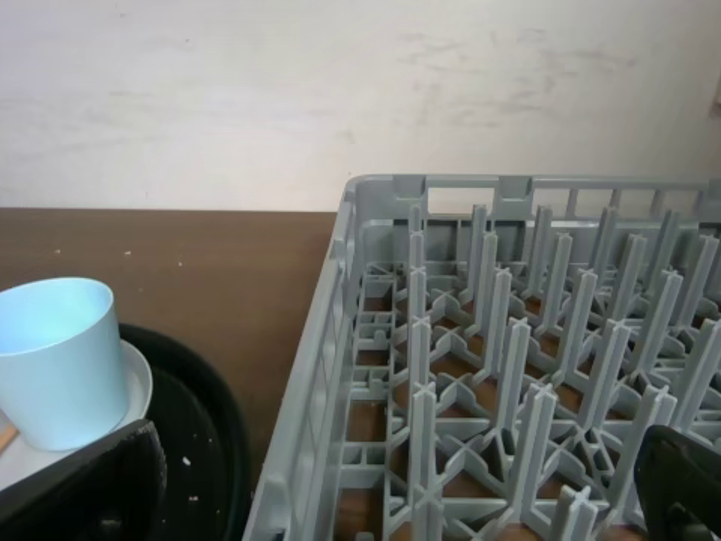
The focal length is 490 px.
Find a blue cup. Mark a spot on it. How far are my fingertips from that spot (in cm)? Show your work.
Where the fingertips would meet: pixel (391, 448), depth ≈ 9.5 cm
Blue cup: pixel (33, 328), depth ≈ 29.8 cm
Ahead = object depth - fingertip depth = 29.8 - 9.5 = 20.3 cm
Right of the fingertips ≈ -22.1 cm
Down from the fingertips ≈ 0.2 cm
Total distance = √(ahead² + right² + down²) = √(20.3² + (-22.1)² + 0.2²) = 30.0 cm
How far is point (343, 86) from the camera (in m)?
0.56
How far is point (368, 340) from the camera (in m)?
0.38
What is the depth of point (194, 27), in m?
0.53
